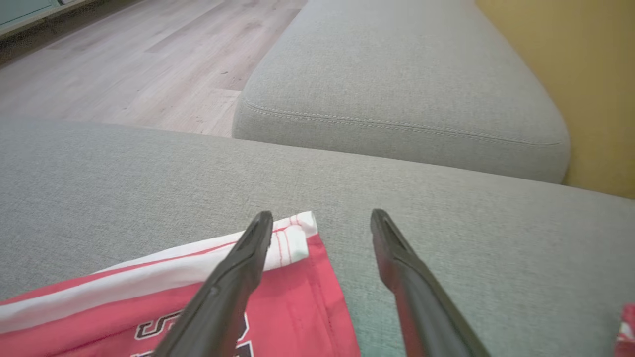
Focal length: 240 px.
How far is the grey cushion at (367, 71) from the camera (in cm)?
41.8
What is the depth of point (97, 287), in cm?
12.5
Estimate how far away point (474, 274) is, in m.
0.165
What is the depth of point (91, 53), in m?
1.336
